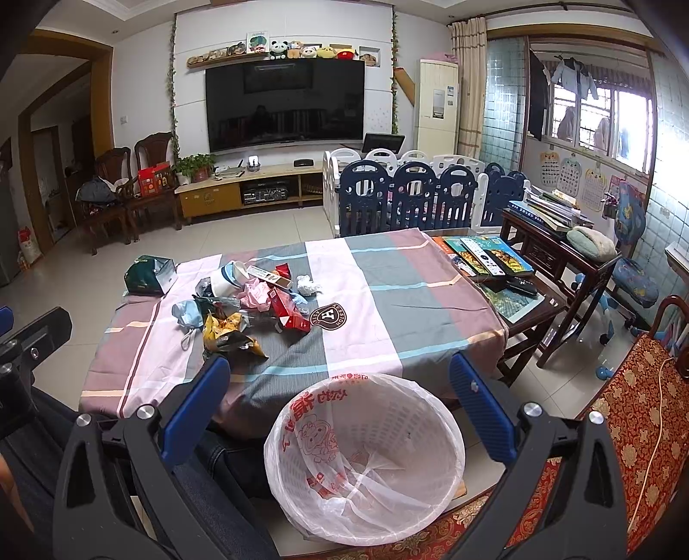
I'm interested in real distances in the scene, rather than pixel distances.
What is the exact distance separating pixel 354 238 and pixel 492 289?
476 millimetres

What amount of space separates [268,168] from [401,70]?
75.96 inches

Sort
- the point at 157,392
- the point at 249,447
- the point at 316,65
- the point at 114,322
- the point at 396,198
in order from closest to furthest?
the point at 157,392
the point at 249,447
the point at 114,322
the point at 396,198
the point at 316,65

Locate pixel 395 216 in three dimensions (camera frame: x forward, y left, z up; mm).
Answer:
(1890, -402, 467)

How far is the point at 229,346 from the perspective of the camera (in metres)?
0.40

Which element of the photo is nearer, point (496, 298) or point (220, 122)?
point (496, 298)

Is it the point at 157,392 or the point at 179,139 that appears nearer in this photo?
the point at 157,392

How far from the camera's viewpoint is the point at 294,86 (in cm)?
217.5

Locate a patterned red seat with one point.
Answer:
(637,413)

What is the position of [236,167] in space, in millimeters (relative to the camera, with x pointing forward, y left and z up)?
(2463, 1102, 1179)

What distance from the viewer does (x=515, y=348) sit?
67.1cm

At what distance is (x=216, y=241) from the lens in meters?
2.03

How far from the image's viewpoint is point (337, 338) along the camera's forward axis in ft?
1.68

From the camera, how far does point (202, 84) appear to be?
6.231 feet

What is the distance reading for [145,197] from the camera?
197.3 cm

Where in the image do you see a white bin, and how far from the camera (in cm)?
(367,457), 46.9 cm

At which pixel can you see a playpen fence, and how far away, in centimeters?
[408, 198], 183.1 centimeters

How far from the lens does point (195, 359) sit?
1.466 ft

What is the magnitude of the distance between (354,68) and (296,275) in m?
2.70

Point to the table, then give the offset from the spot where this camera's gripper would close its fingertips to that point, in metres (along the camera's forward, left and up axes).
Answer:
(387, 302), offset (0.475, -0.106, -0.017)

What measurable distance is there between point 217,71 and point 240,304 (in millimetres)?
2750
